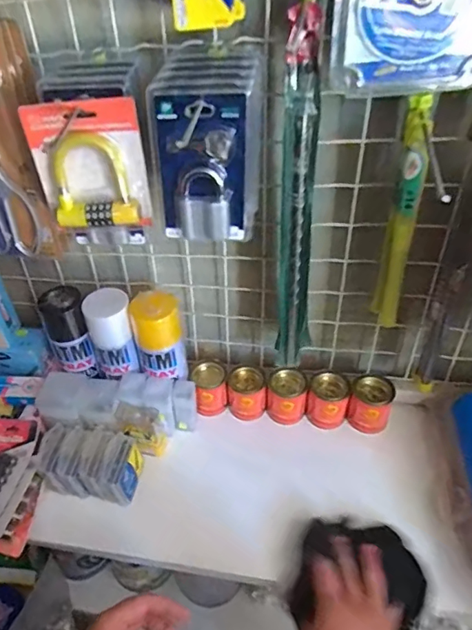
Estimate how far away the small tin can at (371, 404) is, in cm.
68.8
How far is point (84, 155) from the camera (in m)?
0.466
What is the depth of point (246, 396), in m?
0.707
